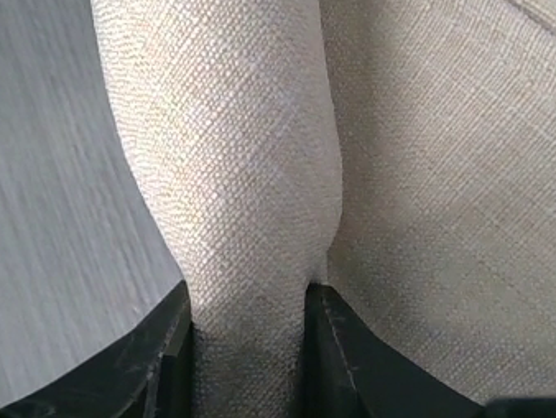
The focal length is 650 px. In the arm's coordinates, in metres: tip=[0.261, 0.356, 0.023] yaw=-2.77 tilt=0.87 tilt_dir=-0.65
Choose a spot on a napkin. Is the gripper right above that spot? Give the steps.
Napkin: at (219, 127)
Going straight down, the gripper lands at: (282, 290)
Error right in the image ≈ 0.008 m (measured parallel to the ground, though from here the point appears left of the landing spot)
Error up in the image ≈ 0.040 m
Image right, in the arm's axes = (cos(yaw), sin(yaw)) = (cos(-2.77), sin(-2.77)) = (-0.932, -0.363)
Image up, in the arm's axes = (-sin(yaw), cos(yaw)) = (0.363, -0.932)
Move = error right · image right + error up · image up = 0.008 · (-0.932, -0.363) + 0.040 · (0.363, -0.932) = (0.007, -0.040) m
Goal = tip + move = (0.261, 0.356) + (0.007, -0.040) = (0.268, 0.316) m
Distance to move = √(0.007² + (-0.040)²) = 0.041 m
Lined up (within 0.02 m)? 0.041 ≥ 0.02, so no
